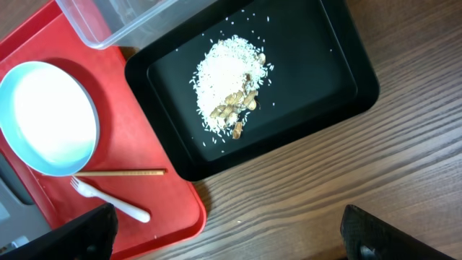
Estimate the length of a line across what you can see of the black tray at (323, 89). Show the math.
True size ≈ 26.9 cm
Edge pixels: (146, 116), (355, 29)
Apparent size = √((355 − 146)² + (116 − 29)²) = 226 px
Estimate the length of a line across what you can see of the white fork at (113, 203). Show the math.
True size ≈ 15.6 cm
Edge pixels: (70, 182), (148, 220)
Apparent size = √((148 − 70)² + (220 − 182)²) = 87 px
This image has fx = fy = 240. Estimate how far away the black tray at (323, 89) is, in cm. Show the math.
Depth = focal length × true size / apparent size = 240 × 26.9 / 226 = 28.6 cm
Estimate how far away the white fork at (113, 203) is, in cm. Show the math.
Depth = focal length × true size / apparent size = 240 × 15.6 / 87 = 43.0 cm
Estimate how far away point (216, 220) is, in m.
0.37
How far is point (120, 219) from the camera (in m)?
0.41
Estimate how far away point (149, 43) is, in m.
0.30
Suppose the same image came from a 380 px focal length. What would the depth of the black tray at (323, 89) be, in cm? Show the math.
Depth = focal length × true size / apparent size = 380 × 26.9 / 226 = 45.2 cm
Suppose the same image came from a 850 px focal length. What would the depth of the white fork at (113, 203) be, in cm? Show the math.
Depth = focal length × true size / apparent size = 850 × 15.6 / 87 = 152.4 cm
